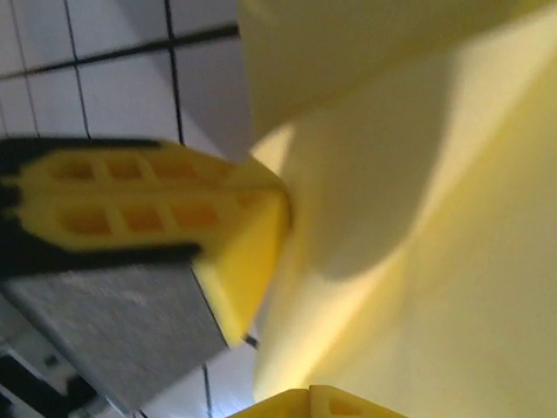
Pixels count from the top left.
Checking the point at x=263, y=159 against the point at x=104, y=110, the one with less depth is the point at x=263, y=159.
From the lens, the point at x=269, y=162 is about five inches away.
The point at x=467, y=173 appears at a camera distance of three inches.
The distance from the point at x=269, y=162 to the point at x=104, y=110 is five inches.
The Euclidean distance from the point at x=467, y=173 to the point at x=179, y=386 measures seven inches.
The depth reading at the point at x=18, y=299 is three inches.
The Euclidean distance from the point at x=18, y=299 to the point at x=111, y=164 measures two inches.
